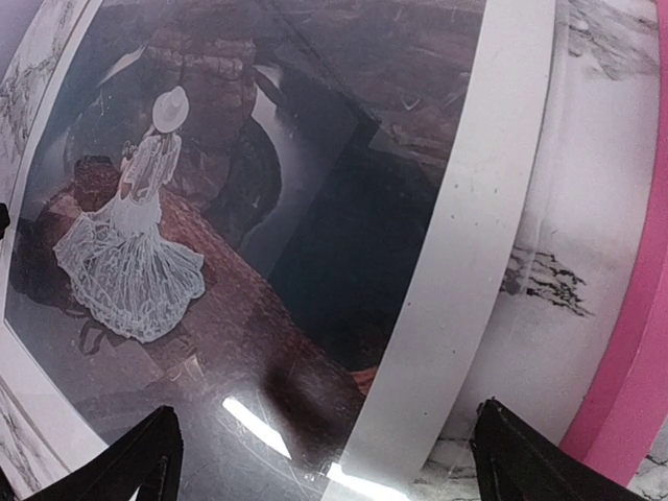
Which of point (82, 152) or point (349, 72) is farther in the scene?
point (82, 152)

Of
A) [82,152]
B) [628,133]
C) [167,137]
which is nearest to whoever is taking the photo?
[628,133]

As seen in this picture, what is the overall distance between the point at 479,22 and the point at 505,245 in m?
0.078

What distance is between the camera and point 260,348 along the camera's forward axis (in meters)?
0.118

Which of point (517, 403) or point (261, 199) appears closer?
point (517, 403)

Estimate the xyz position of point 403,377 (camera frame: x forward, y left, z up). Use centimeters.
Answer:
(10.0, -2.3, -3.8)

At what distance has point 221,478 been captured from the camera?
12.1cm

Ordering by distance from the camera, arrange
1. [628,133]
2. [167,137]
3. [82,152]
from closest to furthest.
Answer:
[628,133], [167,137], [82,152]

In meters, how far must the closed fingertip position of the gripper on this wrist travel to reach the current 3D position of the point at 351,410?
0.013

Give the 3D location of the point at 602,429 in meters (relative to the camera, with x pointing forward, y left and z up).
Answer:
(0.069, -0.076, -0.050)

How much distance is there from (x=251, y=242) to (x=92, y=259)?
9.8cm

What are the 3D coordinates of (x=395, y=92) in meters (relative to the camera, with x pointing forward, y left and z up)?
(0.109, -0.023, 0.051)

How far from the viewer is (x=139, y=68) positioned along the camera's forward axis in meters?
0.160

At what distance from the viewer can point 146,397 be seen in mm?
136

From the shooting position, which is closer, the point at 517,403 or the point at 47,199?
the point at 517,403

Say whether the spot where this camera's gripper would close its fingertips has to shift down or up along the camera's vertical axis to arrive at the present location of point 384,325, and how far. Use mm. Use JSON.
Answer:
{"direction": "up", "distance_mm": 29}

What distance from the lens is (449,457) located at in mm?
96

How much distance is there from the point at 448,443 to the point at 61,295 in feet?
0.665

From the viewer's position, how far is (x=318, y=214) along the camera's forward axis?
114 mm

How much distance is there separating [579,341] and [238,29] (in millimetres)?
178

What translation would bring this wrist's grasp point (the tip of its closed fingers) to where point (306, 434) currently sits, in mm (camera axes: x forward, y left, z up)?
(16, 7, -11)

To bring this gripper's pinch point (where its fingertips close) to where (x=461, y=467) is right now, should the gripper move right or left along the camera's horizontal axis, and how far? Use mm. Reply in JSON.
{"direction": "right", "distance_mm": 43}

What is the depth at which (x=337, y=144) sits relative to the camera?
0.114 m

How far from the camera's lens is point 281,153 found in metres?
0.121

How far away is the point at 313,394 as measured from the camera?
0.110 m

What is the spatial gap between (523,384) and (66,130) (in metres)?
0.270
